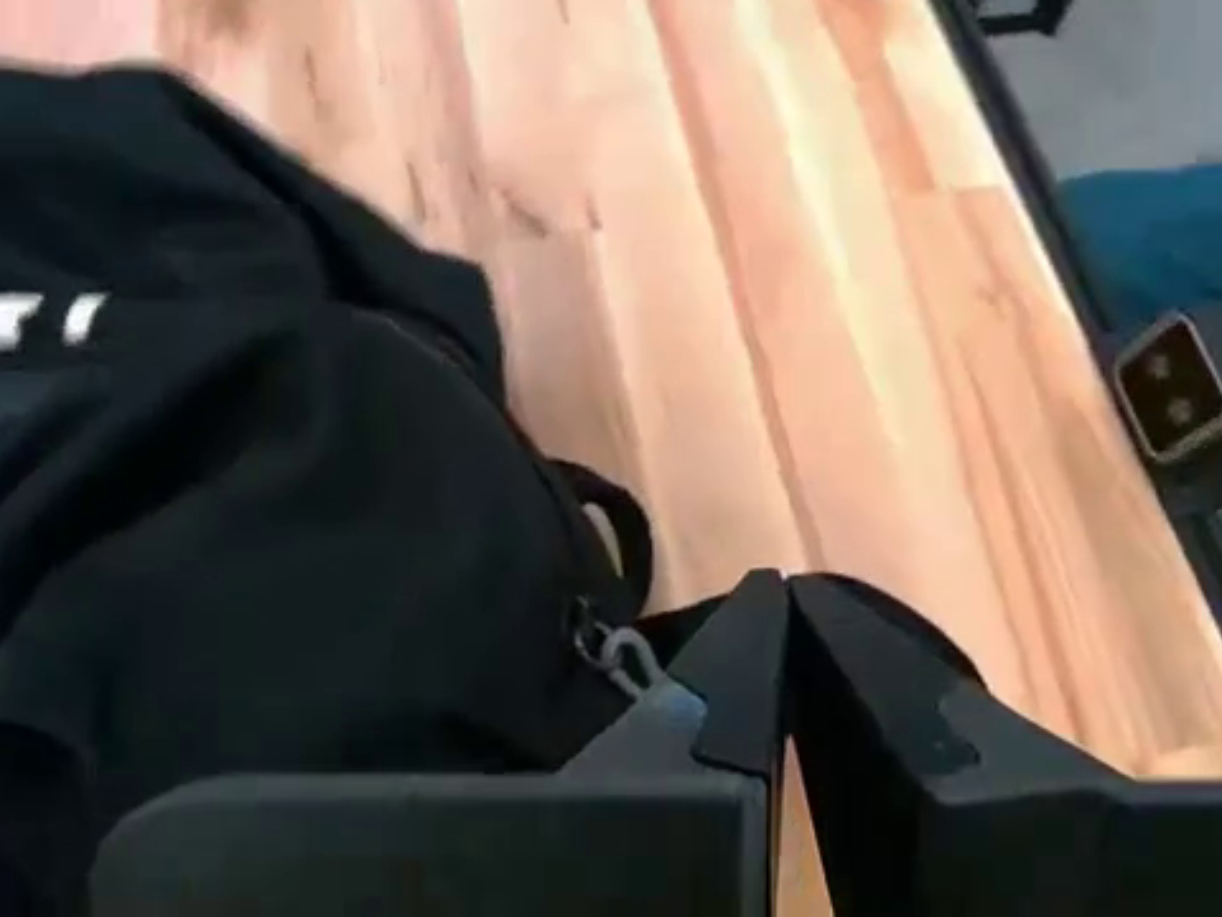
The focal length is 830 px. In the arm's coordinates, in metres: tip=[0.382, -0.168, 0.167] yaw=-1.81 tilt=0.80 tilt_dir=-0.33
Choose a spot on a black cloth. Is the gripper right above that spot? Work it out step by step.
Black cloth: pixel (253, 561)
Going straight down, the gripper lands at: (695, 756)
Offset right in the picture ≈ -0.093 m
Offset up in the picture ≈ 0.021 m
Picture right, in the arm's axes = (cos(yaw), sin(yaw)) = (cos(-1.81), sin(-1.81)) = (-0.237, -0.972)
Picture up, in the arm's axes = (-sin(yaw), cos(yaw)) = (0.972, -0.237)
Move = offset right × picture right + offset up × picture up = -0.093 × (-0.237, -0.972) + 0.021 × (0.972, -0.237) = (0.042, 0.085) m
Goal = tip + move = (0.382, -0.168) + (0.042, 0.085) = (0.424, -0.083) m
Length of the move = √(0.042² + 0.085²) = 0.095 m
Lined up (within 0.02 m)? 0.095 ≥ 0.02, so no
